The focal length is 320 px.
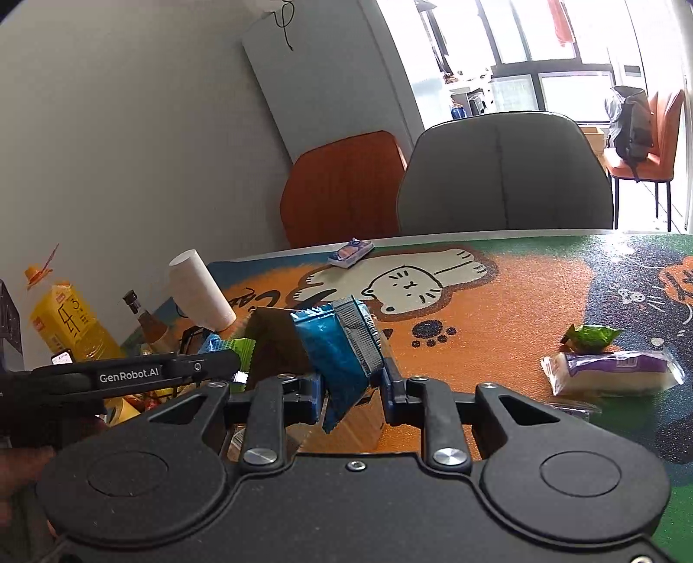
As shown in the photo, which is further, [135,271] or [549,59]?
[549,59]

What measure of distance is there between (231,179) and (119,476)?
3.494 ft

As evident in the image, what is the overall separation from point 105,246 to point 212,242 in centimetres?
34.7

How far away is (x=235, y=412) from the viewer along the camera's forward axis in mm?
86

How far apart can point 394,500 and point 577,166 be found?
0.667m

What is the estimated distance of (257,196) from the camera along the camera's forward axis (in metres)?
1.056

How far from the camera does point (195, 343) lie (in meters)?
0.519

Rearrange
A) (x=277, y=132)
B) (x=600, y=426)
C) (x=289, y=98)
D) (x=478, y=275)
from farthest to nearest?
(x=277, y=132) → (x=289, y=98) → (x=478, y=275) → (x=600, y=426)

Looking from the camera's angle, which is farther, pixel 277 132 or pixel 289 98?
pixel 277 132

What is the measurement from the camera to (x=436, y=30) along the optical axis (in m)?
2.221

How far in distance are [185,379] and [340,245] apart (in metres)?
0.515

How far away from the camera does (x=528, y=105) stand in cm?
233.7

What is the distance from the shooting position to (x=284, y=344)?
35.3 cm

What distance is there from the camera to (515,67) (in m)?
2.146

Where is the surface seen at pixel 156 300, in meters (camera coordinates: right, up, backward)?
(-0.555, -0.040, -0.777)

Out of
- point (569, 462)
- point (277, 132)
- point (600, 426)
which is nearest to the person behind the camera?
point (569, 462)

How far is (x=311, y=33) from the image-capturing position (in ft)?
2.530

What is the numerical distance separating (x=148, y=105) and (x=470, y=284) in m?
0.954

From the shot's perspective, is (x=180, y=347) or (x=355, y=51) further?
(x=355, y=51)

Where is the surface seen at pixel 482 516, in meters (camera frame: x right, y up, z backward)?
(0.021, -0.037, -0.040)

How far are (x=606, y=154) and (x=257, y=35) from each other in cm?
182.9

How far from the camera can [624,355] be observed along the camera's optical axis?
199 mm

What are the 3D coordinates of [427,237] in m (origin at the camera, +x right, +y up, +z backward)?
(0.127, 0.085, -0.559)
